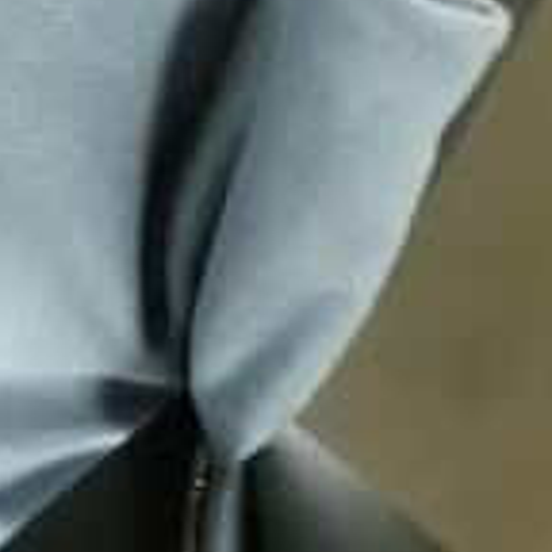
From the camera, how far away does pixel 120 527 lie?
106 millimetres

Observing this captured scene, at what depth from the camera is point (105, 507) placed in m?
0.112

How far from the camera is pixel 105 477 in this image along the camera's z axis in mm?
122

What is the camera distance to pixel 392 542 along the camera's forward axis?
0.347 feet

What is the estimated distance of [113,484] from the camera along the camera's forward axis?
0.120 m
